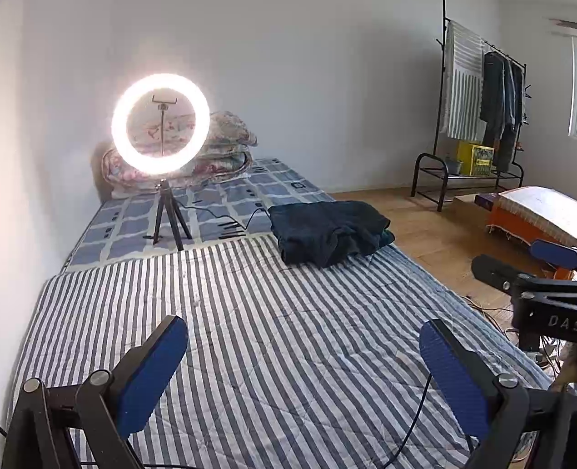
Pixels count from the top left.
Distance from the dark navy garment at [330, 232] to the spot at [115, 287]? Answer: About 1.9 feet
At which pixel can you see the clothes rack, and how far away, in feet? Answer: [481, 103], 6.2 feet
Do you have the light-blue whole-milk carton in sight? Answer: Nope
